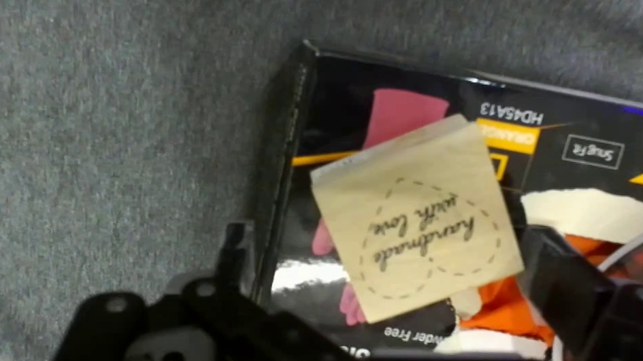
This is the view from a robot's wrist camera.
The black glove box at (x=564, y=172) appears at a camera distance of 7.2 inches.
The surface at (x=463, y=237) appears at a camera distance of 6.4 inches.
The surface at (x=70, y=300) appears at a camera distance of 9.9 inches.
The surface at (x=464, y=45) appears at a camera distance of 8.7 inches.
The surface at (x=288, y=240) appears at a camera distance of 7.2 inches.
